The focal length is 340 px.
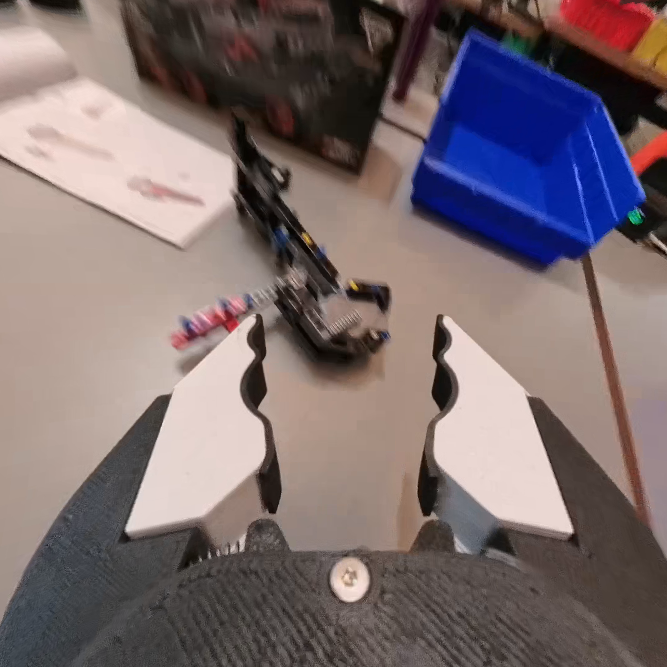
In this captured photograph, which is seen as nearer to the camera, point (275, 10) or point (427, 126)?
point (275, 10)

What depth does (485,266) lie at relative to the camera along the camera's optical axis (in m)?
0.359

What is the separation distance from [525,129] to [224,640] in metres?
0.673

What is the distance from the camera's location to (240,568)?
50 millimetres

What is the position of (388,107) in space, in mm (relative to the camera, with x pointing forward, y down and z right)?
(514, -338, 86)

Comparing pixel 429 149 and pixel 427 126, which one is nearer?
pixel 429 149

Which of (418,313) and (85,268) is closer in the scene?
(85,268)

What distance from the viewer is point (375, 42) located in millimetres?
297

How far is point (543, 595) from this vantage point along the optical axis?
0.045 metres

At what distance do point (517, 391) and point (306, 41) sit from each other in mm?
364

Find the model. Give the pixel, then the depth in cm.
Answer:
(296, 270), 23.3 cm

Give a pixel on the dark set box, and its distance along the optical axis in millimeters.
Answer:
[261,53], 331 millimeters

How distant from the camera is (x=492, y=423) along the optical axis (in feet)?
0.256

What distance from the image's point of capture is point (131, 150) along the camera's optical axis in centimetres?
31.5

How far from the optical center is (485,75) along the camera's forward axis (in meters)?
0.490

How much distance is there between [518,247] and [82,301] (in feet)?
1.357

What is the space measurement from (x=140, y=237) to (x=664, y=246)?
0.692 m

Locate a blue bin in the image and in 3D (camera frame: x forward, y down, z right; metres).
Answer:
(520, 153), at (0.543, -0.292, 0.310)

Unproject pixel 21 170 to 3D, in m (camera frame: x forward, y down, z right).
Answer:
(0.274, -0.123, -0.236)

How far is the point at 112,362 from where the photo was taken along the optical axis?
20.9 cm
